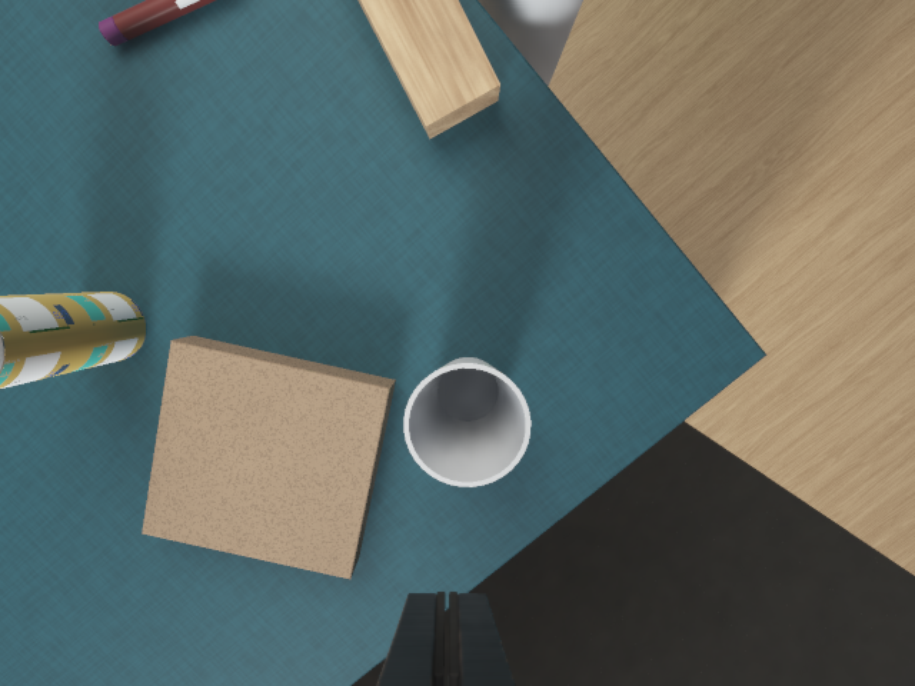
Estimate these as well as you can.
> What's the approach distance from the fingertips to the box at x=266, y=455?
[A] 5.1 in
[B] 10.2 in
[B] 10.2 in
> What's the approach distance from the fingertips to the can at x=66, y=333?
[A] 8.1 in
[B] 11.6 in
[A] 8.1 in
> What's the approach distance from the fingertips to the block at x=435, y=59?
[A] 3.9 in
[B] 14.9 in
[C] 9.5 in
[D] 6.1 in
[C] 9.5 in
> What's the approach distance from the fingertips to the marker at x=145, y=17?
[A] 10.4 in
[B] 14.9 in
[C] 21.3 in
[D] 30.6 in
[A] 10.4 in
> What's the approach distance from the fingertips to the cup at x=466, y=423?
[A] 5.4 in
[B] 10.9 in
[B] 10.9 in
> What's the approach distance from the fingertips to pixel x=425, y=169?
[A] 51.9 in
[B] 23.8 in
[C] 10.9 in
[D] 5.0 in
[C] 10.9 in
